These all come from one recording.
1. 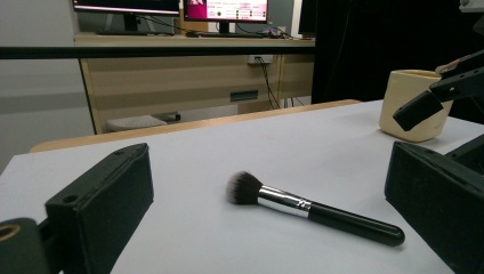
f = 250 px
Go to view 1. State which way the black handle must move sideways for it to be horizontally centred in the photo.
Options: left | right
left

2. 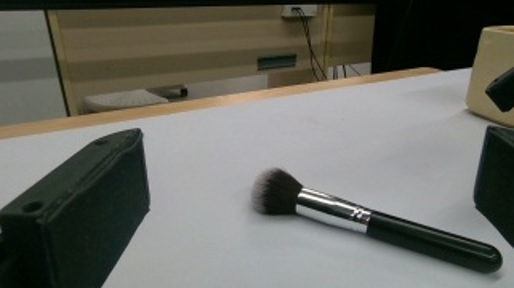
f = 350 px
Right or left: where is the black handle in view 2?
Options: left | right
right

